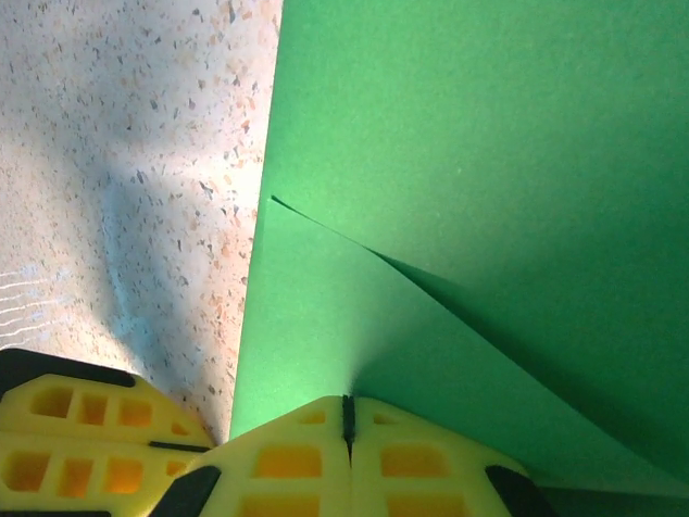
Prompt: Tell me how far into the scene point column 554, row 444 sits, measured from the camera. Measure in inches.
Response: 2.6 inches

Prompt: What is the true 3D distance from point column 506, row 377 to point column 554, row 444, in inches?
Response: 0.5 inches

Prompt: Compared with point column 173, row 300, is point column 403, row 304 farther from the camera? Write 1 for yes and 0 for no.
Response: 0

Prompt: I'm wondering how far point column 481, row 270 is from point column 415, row 188. Measure in inches.
Response: 0.7 inches

Prompt: point column 264, row 330 vs point column 506, row 377, which is further away
Response: point column 264, row 330

Prompt: Distance, point column 264, row 330 to point column 173, row 300, in inches?
Response: 2.0 inches

